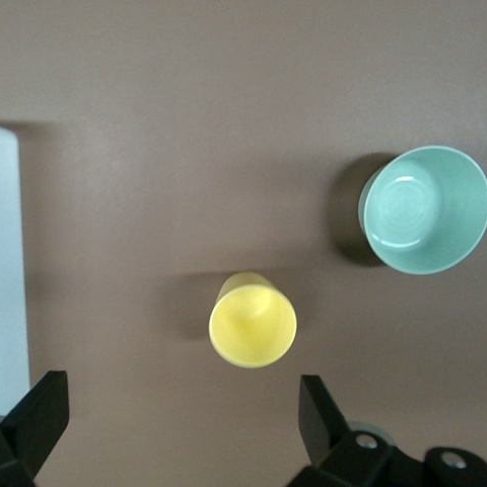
Input: Is the cup at x=253, y=325 positioned on the right or on the left of the bowl at x=425, y=209, as seen in the image?
Output: left
Input: Which direction on screen, down or up, brings the bowl at x=425, y=209 to the cup at x=253, y=325?
Output: down
